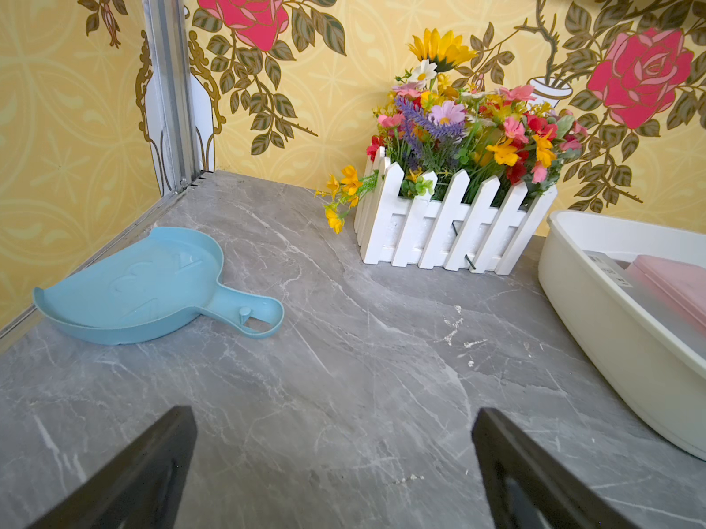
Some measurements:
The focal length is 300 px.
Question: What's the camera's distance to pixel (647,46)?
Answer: Roughly 16.5 in.

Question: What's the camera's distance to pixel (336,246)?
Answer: Roughly 15.1 in.

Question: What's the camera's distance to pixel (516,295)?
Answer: Roughly 14.9 in.

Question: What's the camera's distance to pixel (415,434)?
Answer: Roughly 8.7 in.

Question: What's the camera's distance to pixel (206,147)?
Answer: Roughly 19.3 in.

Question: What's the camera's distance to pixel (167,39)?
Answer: Roughly 14.9 in.

